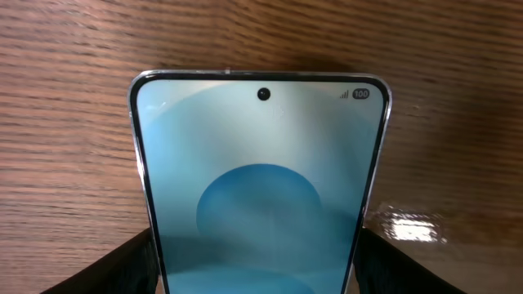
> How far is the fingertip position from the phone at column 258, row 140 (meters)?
0.042
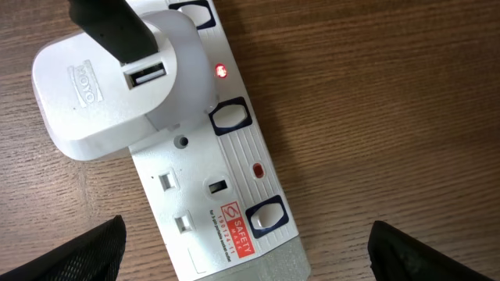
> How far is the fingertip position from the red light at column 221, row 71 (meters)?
0.074
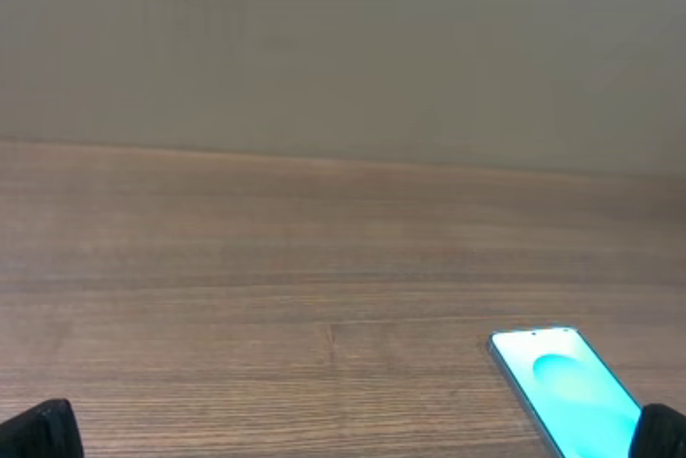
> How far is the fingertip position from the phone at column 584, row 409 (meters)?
0.286
